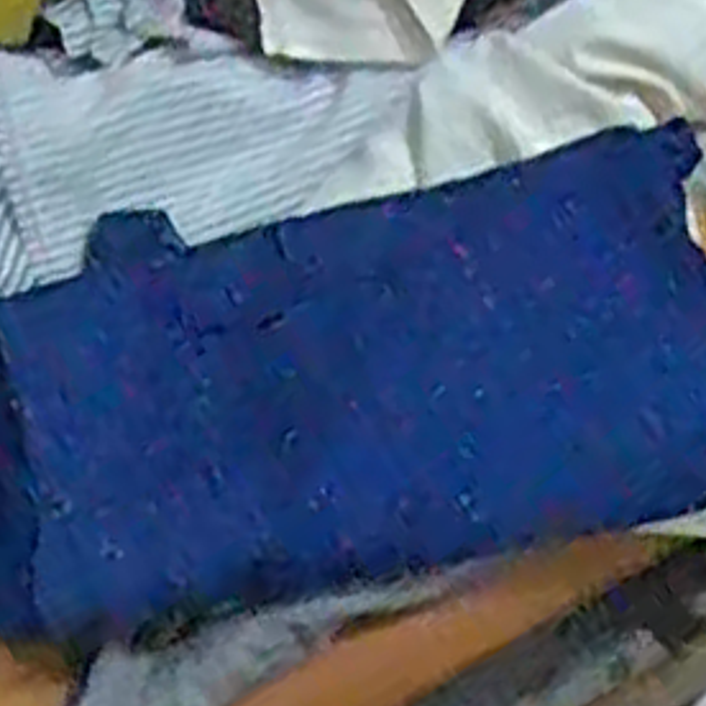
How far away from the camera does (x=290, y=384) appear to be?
0.658 m

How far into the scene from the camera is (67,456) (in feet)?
2.146

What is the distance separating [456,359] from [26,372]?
0.178 meters

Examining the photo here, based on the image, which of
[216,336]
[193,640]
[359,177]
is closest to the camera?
[193,640]

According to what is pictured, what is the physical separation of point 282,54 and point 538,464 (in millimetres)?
239

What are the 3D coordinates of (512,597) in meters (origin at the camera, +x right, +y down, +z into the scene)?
(0.063, 0.096, 0.633)

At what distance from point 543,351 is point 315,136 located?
0.159m

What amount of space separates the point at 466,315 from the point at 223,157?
0.140 meters

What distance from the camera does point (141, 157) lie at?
72.8 centimetres

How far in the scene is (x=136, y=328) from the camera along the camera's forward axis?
0.675m

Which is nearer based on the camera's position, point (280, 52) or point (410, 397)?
point (410, 397)

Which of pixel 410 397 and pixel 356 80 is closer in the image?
pixel 410 397

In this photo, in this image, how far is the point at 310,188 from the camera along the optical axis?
0.736 metres

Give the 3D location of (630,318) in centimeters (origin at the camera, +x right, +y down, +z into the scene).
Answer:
(11.3, -1.4, 65.9)

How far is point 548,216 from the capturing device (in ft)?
2.289

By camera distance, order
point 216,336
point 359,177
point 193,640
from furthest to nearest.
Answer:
point 359,177 → point 216,336 → point 193,640

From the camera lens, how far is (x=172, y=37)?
74.9 centimetres

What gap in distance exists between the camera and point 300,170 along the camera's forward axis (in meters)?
0.737

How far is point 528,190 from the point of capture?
2.346 ft

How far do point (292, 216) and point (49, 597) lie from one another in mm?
204

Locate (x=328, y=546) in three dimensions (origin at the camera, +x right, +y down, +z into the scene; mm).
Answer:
(-9, 74, 621)

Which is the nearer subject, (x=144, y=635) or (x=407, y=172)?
(x=144, y=635)

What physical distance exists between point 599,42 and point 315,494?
0.272 meters
